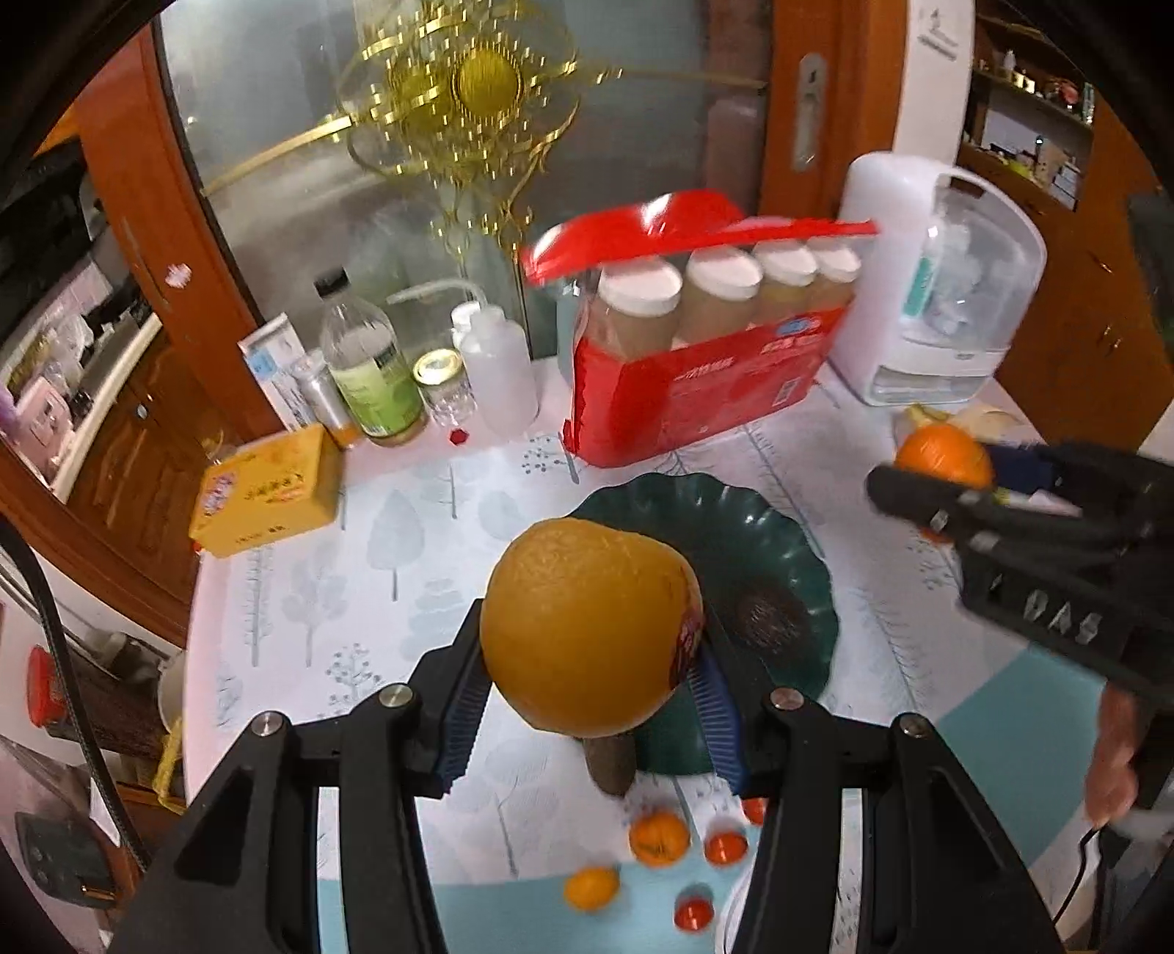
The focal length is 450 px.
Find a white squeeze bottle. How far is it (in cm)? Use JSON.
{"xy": [495, 352], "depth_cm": 37.4}
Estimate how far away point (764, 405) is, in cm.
42.0
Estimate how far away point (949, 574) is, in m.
0.326
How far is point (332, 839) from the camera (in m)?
0.232
